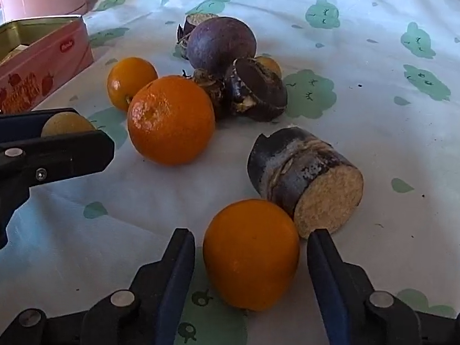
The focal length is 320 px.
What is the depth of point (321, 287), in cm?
9.1
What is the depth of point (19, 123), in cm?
12.3
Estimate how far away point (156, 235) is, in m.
0.137
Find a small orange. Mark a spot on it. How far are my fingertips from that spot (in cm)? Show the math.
Where the fingertips would meet: pixel (251, 242), depth ≈ 12.9 cm
Small orange: pixel (252, 262), depth ≈ 9.8 cm
Forward = object depth - fingertip depth = 9.8 - 12.9 = -3.1 cm
Right of the fingertips ≈ 0.0 cm
Down from the fingertips ≈ -0.2 cm
Distance = sqrt(forward^2 + right^2 + down^2) = sqrt((-3.1)^2 + 0.0^2 + (-0.2)^2) = 3.1 cm
